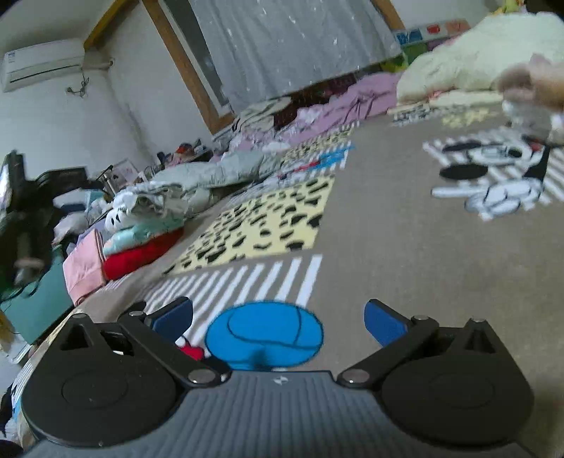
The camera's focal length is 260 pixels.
* **depth of pixel <248, 346> (mm):** 191
* **Euclidean pixel <257, 53>–the bare cover at <388, 246> (mm):** 1629
* **depth of the bare cover at <388, 246> (mm):** 221
